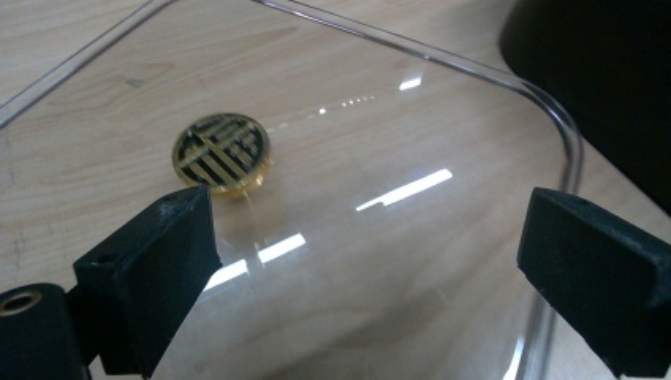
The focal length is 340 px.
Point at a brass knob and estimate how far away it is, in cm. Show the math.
Position in the image: (223, 152)
Edges: (173, 155), (271, 155)
Size in the image = 271 - 173 = 98 px
True size: about 3.3 cm
Distance from the camera = focal length * true size / size in the image = 340 * 3.3 / 98 = 11.4 cm
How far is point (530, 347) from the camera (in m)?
0.118
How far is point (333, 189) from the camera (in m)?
0.148
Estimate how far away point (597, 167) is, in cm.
15.7
